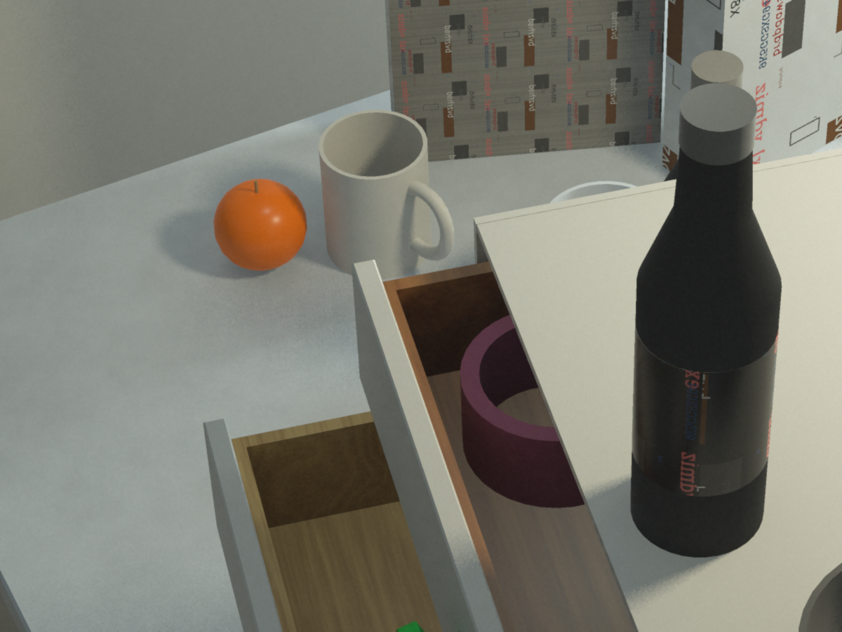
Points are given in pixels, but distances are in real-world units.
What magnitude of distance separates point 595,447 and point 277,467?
24.0cm

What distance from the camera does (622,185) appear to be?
176.0cm

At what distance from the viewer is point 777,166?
1349mm

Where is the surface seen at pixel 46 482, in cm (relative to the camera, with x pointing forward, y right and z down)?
(171.1, -24.4, 10.9)

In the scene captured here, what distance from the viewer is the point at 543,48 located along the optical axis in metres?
1.87

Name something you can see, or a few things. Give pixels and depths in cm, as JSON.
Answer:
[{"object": "bottle", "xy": [706, 342], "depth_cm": 106.8}]

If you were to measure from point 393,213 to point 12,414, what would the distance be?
29.2 centimetres

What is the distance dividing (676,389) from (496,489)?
0.769 feet

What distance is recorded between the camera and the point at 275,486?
1.40 meters

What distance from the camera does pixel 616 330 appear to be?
1.27m

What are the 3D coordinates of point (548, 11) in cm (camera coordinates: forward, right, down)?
(184.7, 9.0, -21.4)

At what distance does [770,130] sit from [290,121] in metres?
0.56

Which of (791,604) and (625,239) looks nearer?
(791,604)

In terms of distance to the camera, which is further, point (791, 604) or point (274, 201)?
point (274, 201)

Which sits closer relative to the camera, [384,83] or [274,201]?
[274,201]

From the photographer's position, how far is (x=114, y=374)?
178.2cm

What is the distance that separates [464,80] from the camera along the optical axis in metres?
1.88

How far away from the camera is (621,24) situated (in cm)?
186.0
